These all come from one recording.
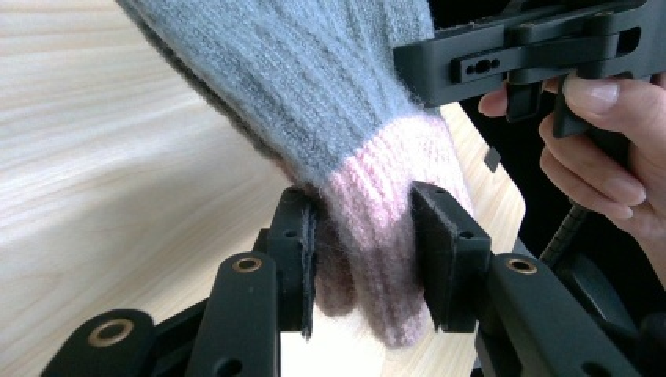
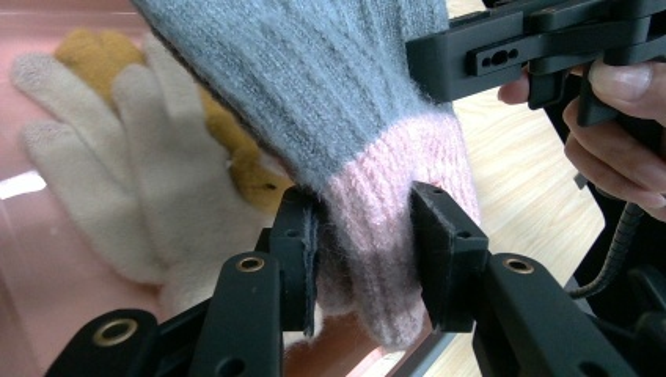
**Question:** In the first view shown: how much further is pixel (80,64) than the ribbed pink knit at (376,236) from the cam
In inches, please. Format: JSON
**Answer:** {"answer_in": 4.0}

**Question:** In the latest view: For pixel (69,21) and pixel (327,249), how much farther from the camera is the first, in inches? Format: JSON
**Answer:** {"answer_in": 4.2}

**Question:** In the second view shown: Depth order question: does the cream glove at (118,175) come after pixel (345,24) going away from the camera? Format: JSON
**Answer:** {"answer": true}

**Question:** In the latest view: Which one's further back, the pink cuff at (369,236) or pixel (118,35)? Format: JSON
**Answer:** {"answer": "pixel (118,35)"}

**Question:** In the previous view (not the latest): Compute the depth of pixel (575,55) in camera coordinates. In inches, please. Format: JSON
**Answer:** {"answer_in": 4.3}

